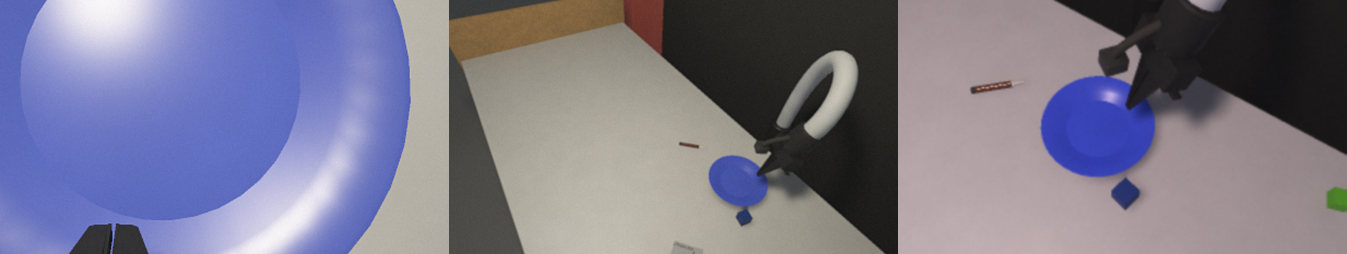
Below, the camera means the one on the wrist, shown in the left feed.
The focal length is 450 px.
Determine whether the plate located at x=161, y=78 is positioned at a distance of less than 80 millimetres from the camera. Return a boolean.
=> False
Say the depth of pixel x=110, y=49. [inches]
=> 6.9
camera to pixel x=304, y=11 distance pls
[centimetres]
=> 18.6
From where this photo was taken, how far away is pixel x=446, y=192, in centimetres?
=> 20.4
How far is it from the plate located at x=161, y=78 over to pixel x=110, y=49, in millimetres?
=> 24
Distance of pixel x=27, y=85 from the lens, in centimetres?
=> 16.8
